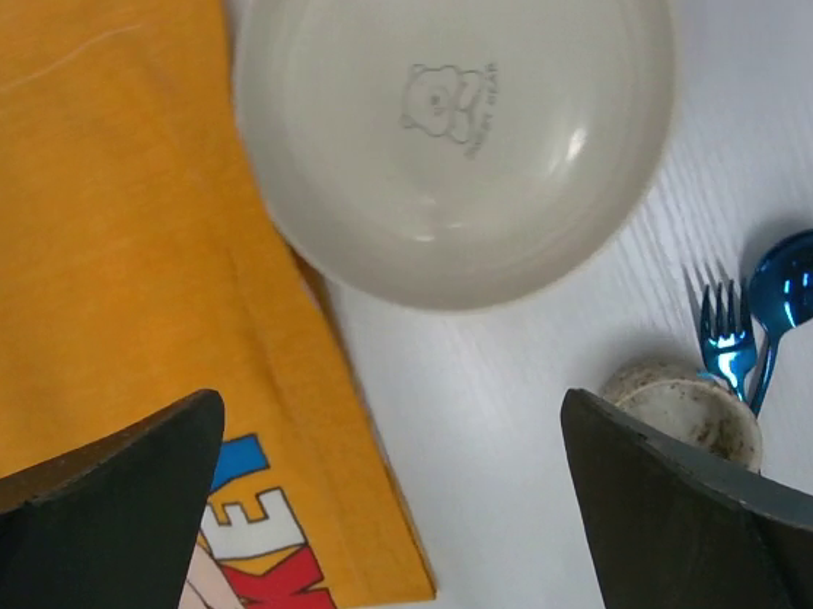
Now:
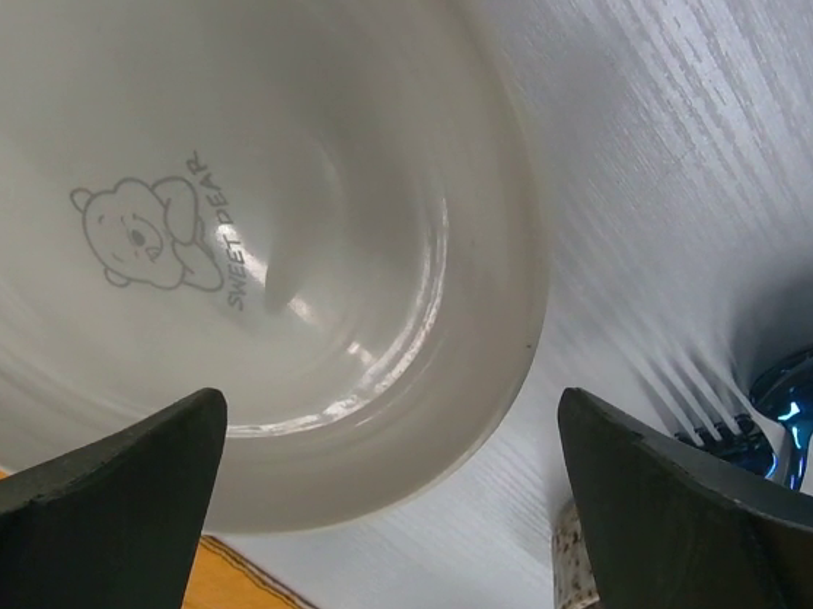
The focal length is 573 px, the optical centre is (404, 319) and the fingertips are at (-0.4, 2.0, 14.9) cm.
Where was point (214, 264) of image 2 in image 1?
[470, 127]
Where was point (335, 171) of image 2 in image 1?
[563, 94]
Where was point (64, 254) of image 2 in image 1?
[386, 97]
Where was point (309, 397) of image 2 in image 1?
[491, 215]
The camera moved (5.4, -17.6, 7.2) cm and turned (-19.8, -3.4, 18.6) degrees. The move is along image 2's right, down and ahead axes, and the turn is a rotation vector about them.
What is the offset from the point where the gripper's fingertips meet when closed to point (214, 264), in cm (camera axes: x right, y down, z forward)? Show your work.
Match in image 1: (470, 127)
Lens distortion: small
Without the rotation = (470, 127) rotated by (19.8, 3.4, -18.6) degrees = (406, -154)
Parallax in y = -154 − 264 = -418 px
Pixels from centre = -154 − 319 = -473 px
Depth = (focal length × move down − pixels from centre × move ahead) ÷ parallax = (573 × (-17.6) − (-473) × 7.2) ÷ (-418) = (-10084.8 − (-3405.6)) ÷ (-418) = -6679.2 ÷ (-418) = 16.0 cm
Right of the camera = (x − centre x) × depth ÷ focal length = (214 − 404) × 16.0 ÷ 573 = -5.3 cm
Down from the camera = (y − centre y) × depth ÷ focal length = (264 − 319) × 16.0 ÷ 573 = -1.5 cm
Offset = (right, down, depth) − fingertips = (-5.3, -1.5, 16.0) − (-0.4, 2.0, 14.9) = (-4.9, -3.5, 1.1) cm
Between the fingers? no
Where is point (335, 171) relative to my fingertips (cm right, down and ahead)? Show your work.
Match in image 1: (563, 94)
Lens distortion: small
Without the rotation = (563, 94) rotated by (19.8, 3.4, -18.6) degrees = (505, -249)
Parallax in y = -249 − 171 = -420 px
Pixels from centre = -249 − 319 = -568 px
Depth = (focal length × move down − pixels from centre × move ahead) ÷ parallax = (573 × (-17.6) − (-568) × 7.2) ÷ (-420) = (-10084.8 − (-4089.6)) ÷ (-420) = -5995.2 ÷ (-420) = 14.3 cm
Right of the camera = (x − centre x) × depth ÷ focal length = (335 − 404) × 14.3 ÷ 573 = -1.7 cm
Down from the camera = (y − centre y) × depth ÷ focal length = (171 − 319) × 14.3 ÷ 573 = -3.7 cm
Offset = (right, down, depth) − fingertips = (-1.7, -3.7, 14.3) − (-0.4, 2.0, 14.9) = (-1.3, -5.7, -0.6) cm
Between the fingers? no
